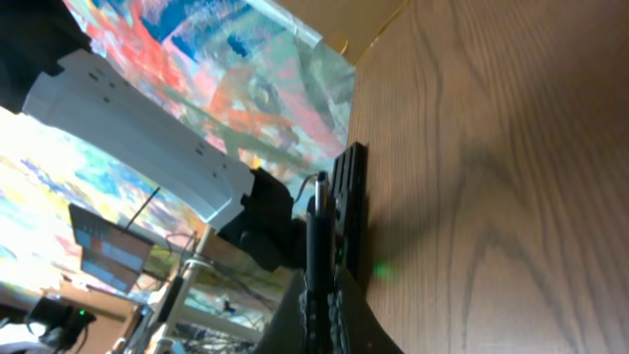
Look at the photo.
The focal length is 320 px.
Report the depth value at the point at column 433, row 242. 12.1 inches
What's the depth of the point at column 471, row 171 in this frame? 12.1 inches
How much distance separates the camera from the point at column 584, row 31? 10.7 inches
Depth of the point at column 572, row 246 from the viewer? 8.0 inches
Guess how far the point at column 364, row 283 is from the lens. 14.5 inches
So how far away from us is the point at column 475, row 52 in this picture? 15.5 inches
